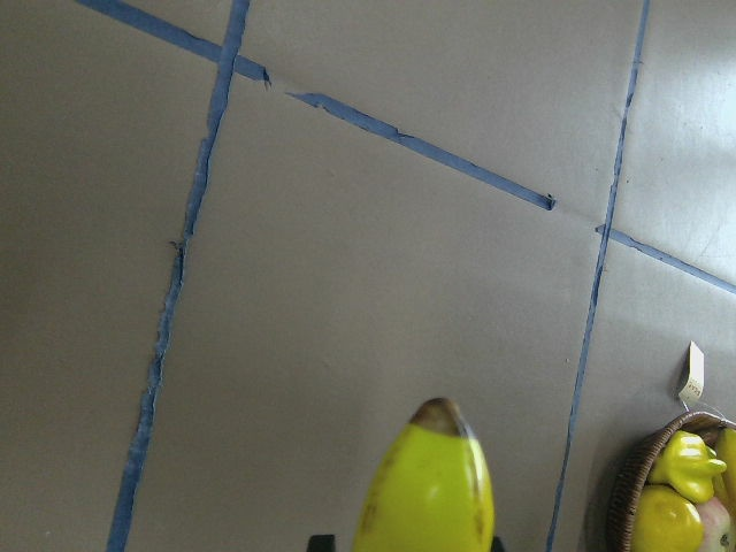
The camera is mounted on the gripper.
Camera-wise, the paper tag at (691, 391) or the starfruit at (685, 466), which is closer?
the starfruit
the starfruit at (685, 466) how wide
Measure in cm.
5.9cm
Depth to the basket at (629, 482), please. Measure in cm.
52.6cm
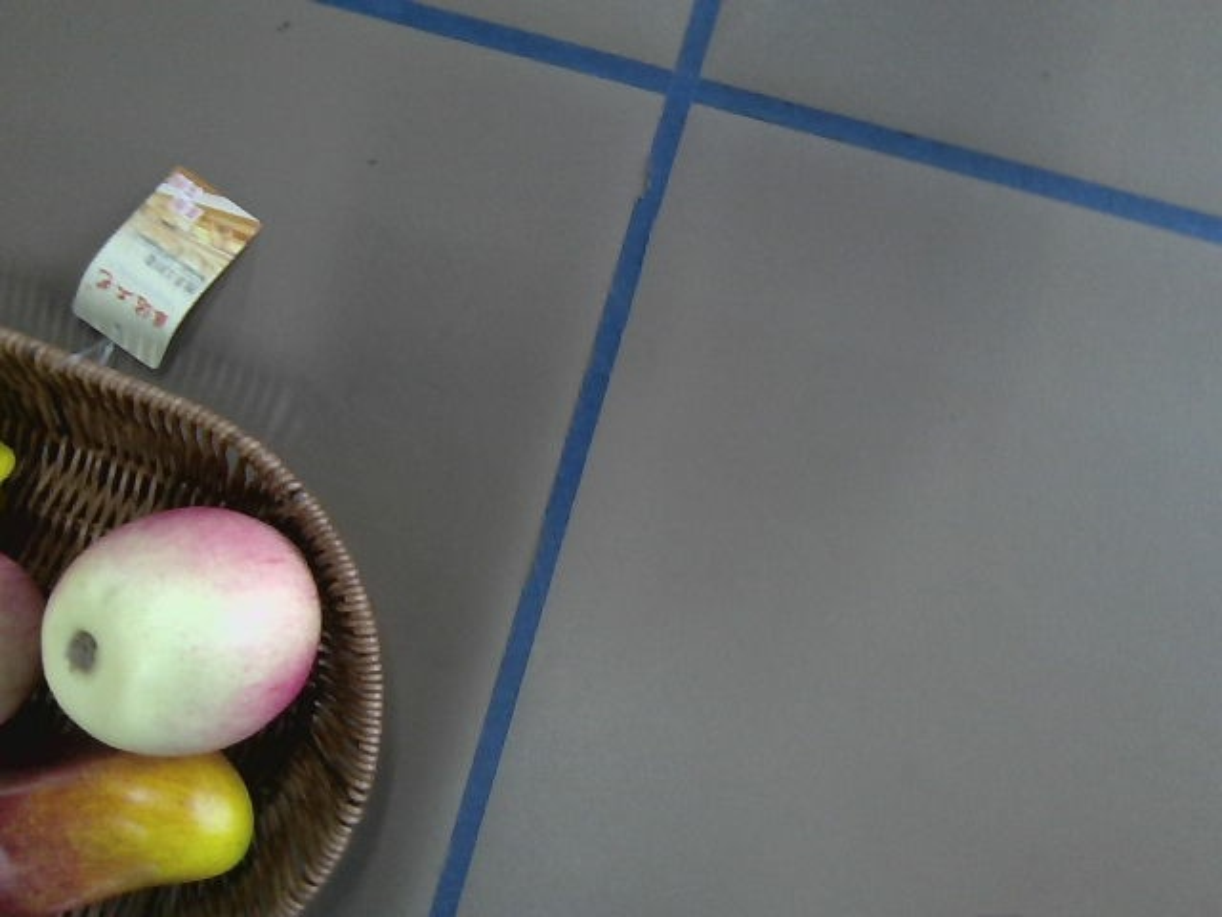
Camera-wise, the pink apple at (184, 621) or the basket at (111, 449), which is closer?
the pink apple
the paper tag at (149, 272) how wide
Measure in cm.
4.2cm
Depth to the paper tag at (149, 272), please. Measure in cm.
34.2cm
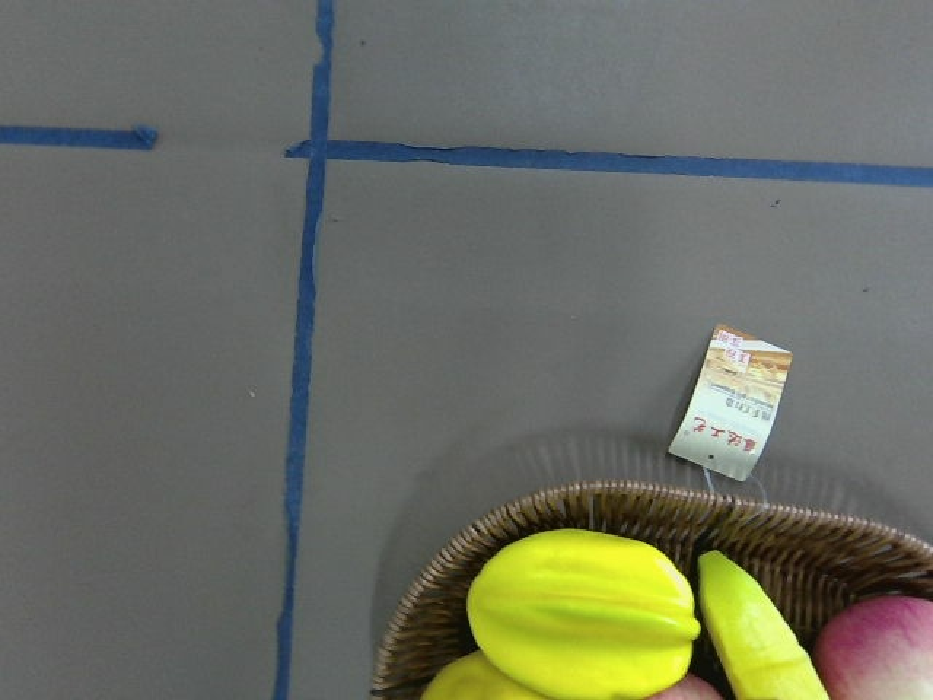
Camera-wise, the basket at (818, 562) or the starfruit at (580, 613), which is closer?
the starfruit
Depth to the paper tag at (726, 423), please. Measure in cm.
34.3cm
